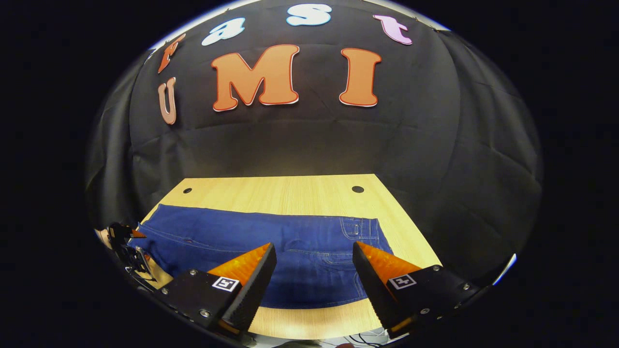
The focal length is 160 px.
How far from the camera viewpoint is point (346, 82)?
0.467 m

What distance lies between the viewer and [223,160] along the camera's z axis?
0.662 metres

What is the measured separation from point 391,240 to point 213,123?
82.9cm

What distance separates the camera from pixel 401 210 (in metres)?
0.499

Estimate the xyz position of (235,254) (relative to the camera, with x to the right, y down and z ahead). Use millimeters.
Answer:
(-199, 231, 328)

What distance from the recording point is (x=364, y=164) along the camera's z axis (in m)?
0.708

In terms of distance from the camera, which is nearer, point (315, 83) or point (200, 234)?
point (200, 234)

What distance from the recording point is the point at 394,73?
16.81 inches

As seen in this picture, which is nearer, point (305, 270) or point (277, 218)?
point (305, 270)

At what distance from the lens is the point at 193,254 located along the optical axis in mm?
296

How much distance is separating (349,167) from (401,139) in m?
0.301

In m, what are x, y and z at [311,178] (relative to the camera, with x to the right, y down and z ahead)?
(0.006, 0.004, 0.751)

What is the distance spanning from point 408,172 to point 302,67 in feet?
2.413

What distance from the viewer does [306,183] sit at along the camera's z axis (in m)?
0.711

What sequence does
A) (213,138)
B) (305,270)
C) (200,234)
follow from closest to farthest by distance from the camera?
(305,270)
(200,234)
(213,138)

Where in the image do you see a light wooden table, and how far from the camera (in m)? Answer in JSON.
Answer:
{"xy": [300, 194], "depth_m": 0.627}

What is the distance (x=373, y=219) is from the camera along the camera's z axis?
0.456m

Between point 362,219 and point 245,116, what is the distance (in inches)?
24.11
